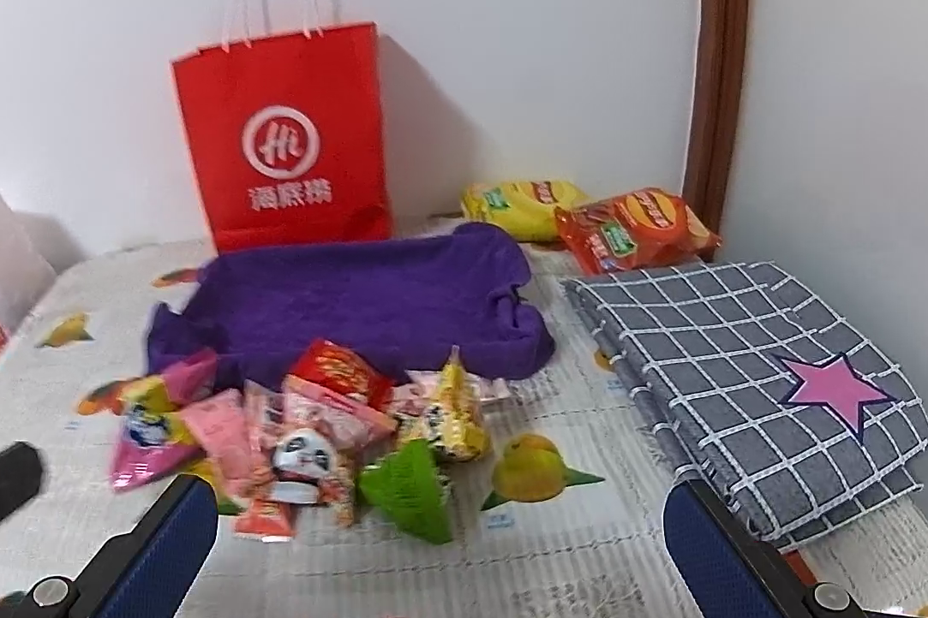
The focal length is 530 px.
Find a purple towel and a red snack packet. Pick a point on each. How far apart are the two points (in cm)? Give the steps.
Purple towel: pixel (395, 300), depth ≈ 53.8 cm
Red snack packet: pixel (333, 366), depth ≈ 38.6 cm
Difference in the image plane ≈ 6.6 cm
Depth difference = 53.8 - 38.6 = 15.2 cm
Distance = sqrt(difference in the image plane^2 + depth difference^2) = sqrt(6.6^2 + 15.2^2) = 16.6 cm
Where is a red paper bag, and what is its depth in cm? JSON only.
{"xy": [281, 115], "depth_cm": 52.6}
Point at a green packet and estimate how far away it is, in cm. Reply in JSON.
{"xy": [404, 486], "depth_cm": 29.2}
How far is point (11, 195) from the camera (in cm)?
61.5
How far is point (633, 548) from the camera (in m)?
0.293
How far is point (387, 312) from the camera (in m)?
0.522
